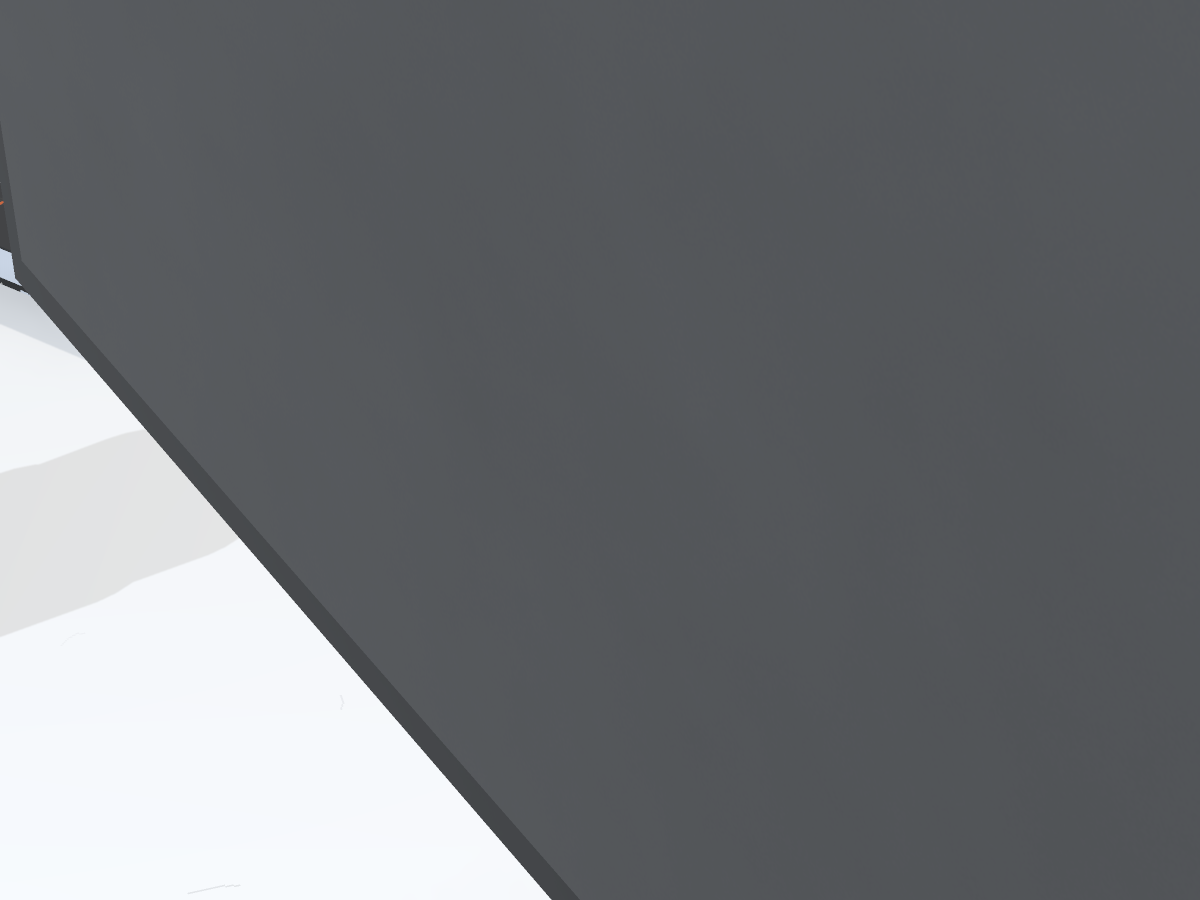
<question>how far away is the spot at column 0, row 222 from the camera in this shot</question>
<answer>Close to 960 mm.</answer>
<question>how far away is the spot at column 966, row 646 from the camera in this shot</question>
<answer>Close to 397 mm.</answer>
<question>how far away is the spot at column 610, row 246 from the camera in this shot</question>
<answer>Close to 448 mm.</answer>
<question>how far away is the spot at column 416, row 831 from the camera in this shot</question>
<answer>Close to 750 mm.</answer>
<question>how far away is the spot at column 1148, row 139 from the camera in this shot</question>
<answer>Close to 324 mm.</answer>
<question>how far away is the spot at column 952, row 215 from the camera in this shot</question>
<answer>Close to 363 mm.</answer>
